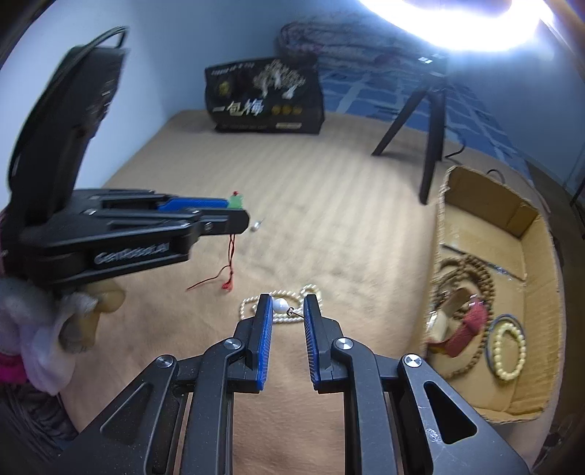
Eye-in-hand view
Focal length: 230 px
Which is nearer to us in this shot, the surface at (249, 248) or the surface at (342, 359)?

surface at (342, 359)

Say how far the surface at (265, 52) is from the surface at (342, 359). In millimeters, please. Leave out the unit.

1139

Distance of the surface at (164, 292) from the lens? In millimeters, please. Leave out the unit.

229

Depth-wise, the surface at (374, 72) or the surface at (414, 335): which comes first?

surface at (414, 335)

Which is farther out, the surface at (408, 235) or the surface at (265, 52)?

surface at (265, 52)

